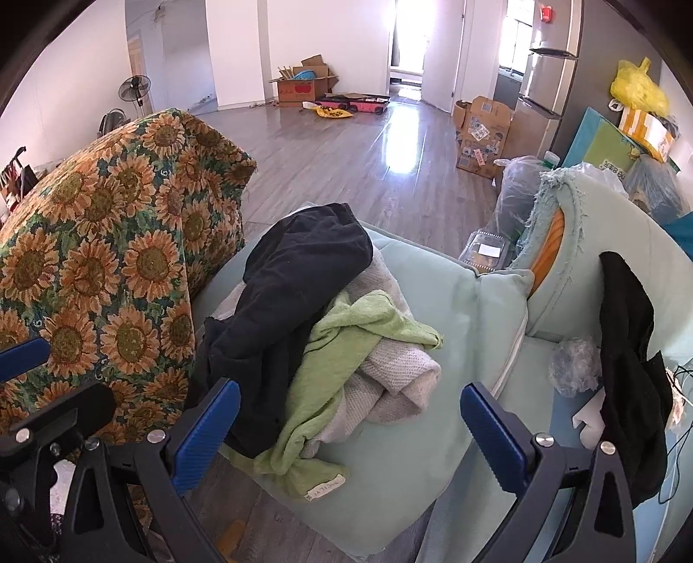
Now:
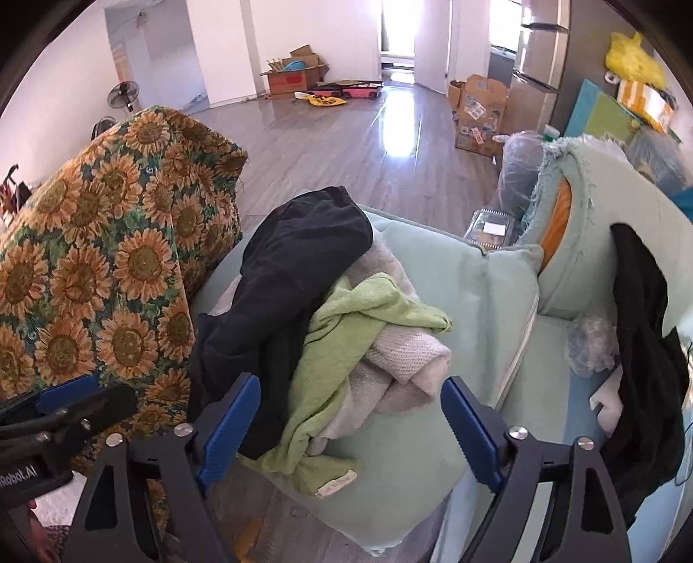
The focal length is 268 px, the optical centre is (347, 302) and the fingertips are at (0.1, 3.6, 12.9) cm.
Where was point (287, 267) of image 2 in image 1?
[292, 280]
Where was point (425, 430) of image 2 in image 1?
[413, 441]
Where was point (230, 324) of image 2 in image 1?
[237, 329]
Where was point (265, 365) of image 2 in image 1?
[266, 371]
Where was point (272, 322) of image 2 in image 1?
[276, 330]
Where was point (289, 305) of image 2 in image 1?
[293, 315]
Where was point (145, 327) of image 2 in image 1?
[149, 325]
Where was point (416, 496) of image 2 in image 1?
[400, 504]
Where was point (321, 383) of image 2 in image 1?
[318, 390]
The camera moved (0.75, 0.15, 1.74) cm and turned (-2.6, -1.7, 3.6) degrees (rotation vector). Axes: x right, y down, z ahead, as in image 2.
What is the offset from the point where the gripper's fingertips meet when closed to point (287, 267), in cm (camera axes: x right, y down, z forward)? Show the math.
Same point in image 1: (292, 280)
Lens distortion: too large to triangulate
Estimated depth ≈ 23.8 cm
Right of the camera = (x - centre x) * depth / focal length = (287 - 347) * 23.8 / 268 = -5.3 cm
Down from the camera = (y - centre y) * depth / focal length = (267 - 302) * 23.8 / 268 = -3.1 cm
From the fingertips = (right, down, depth) - fingertips = (-5.3, -3.1, 23.8) - (0.1, 3.6, 12.9) = (-5.4, -6.7, 10.9) cm
Between the fingers? no
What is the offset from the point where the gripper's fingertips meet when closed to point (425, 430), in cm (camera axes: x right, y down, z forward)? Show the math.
Same point in image 1: (413, 441)
Lens distortion: too large to triangulate
Estimated depth ≈ 26.7 cm
Right of the camera ≈ 8.9 cm
Down from the camera ≈ 14.5 cm
From the fingertips = (right, down, depth) - fingertips = (8.9, 14.5, 26.7) - (0.1, 3.6, 12.9) = (8.8, 10.9, 13.8) cm
Between the fingers? no
